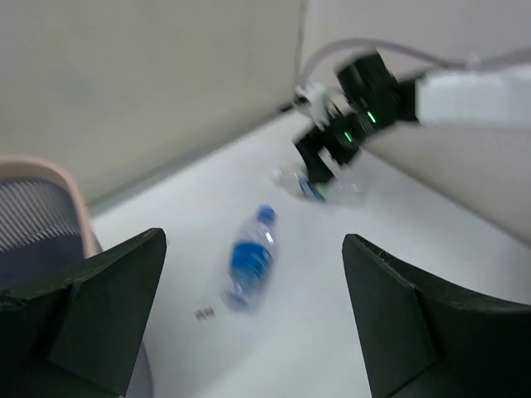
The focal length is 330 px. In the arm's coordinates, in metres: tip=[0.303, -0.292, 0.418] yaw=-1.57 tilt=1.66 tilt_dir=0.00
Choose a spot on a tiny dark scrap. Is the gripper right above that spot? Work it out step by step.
Tiny dark scrap: pixel (202, 314)
Spot straight below the gripper: below the picture
Error right in the picture ≈ -0.082 m
Error up in the picture ≈ 0.147 m
Picture right, in the arm's axes = (cos(yaw), sin(yaw)) = (cos(-1.57), sin(-1.57)) = (0.001, -1.000)
Picture up, in the arm's axes = (-sin(yaw), cos(yaw)) = (1.000, 0.001)
Move = error right * picture right + error up * picture up = -0.082 * (0.001, -1.000) + 0.147 * (1.000, 0.001) = (0.147, 0.082) m
New position = tip + move = (0.303, -0.292) + (0.147, 0.082) = (0.450, -0.210) m
Distance to move = sqrt(0.147^2 + 0.082^2) = 0.168 m
Lined up (within 0.02 m)? 0.168 >= 0.02, so no
